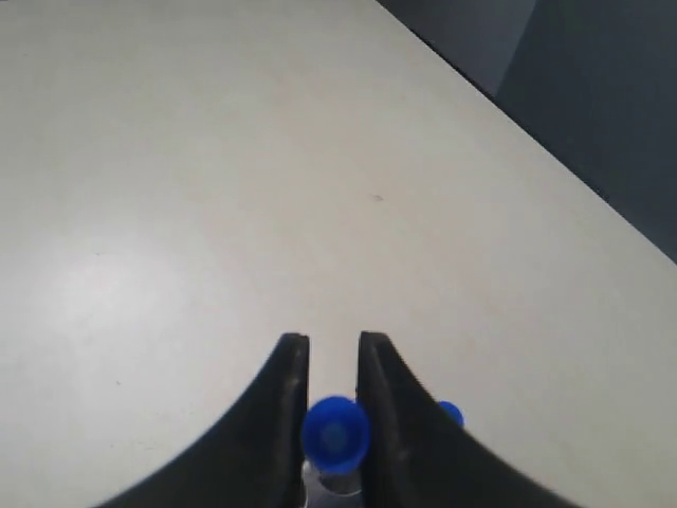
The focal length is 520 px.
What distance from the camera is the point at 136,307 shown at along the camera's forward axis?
0.323 meters

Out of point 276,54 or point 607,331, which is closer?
point 607,331

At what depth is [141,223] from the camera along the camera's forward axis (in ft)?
1.221

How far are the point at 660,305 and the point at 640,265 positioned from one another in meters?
0.039

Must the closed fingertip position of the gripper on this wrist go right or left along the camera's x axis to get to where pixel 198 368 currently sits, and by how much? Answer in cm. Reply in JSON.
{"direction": "left", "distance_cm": 7.9}

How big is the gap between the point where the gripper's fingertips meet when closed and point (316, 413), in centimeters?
2.6

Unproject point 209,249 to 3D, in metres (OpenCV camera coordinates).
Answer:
(-0.089, 0.012, 0.364)

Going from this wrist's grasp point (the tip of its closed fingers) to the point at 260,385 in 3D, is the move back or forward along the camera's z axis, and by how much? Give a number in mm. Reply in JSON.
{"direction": "back", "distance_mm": 29}

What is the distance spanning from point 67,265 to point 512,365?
0.292 metres

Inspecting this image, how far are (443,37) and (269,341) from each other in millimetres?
955

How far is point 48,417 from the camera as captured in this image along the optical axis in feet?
0.885

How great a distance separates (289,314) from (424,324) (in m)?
0.090

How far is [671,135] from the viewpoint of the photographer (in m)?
0.714

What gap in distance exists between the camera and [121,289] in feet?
1.086

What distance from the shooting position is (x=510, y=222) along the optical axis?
43.0cm

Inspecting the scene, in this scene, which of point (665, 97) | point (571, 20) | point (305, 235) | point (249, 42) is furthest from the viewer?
point (571, 20)

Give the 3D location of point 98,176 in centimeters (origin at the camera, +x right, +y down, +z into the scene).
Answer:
(-18.2, -4.3, 40.1)

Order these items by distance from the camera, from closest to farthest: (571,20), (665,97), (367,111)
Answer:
(367,111), (665,97), (571,20)

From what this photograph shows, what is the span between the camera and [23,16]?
21.89 inches

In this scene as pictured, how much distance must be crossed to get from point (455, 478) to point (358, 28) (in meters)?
0.653

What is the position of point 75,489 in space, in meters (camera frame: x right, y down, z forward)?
(-0.124, 0.122, 0.249)

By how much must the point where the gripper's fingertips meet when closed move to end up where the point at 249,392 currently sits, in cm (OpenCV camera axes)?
(-1.5, -0.5, -3.1)

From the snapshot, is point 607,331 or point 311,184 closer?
point 607,331

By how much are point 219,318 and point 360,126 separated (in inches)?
9.90

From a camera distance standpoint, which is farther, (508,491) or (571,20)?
(571,20)

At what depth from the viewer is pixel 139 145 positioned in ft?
1.419

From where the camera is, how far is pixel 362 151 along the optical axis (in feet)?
1.542
